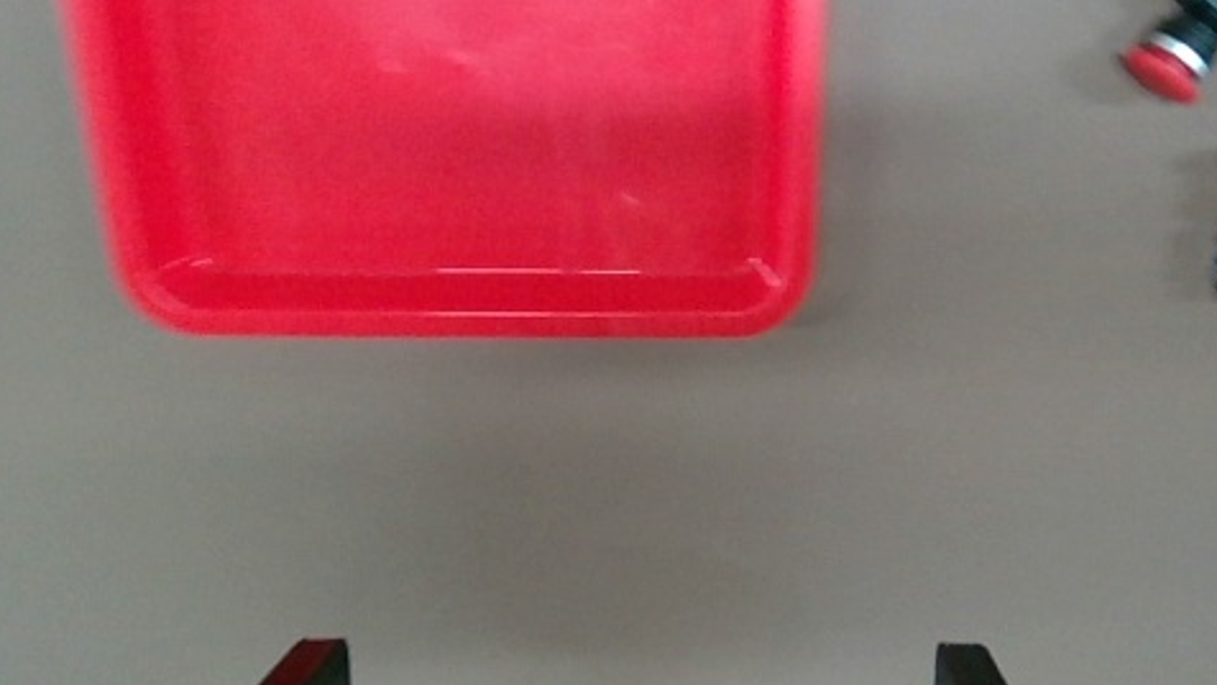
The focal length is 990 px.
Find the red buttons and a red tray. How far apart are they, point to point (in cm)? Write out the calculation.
Red buttons: pixel (1215, 6), depth ~ 44.4 cm
Red tray: pixel (430, 21), depth ~ 46.2 cm
Difference across the image ~ 35.9 cm
Depth difference = 46.2 - 44.4 = 1.8 cm
Straight-line distance = sqrt(difference across the image**2 + depth difference**2) = sqrt(35.9**2 + 1.8**2) = 35.9 cm
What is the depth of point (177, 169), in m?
0.479
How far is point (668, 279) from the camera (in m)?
0.503
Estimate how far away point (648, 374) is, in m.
0.524
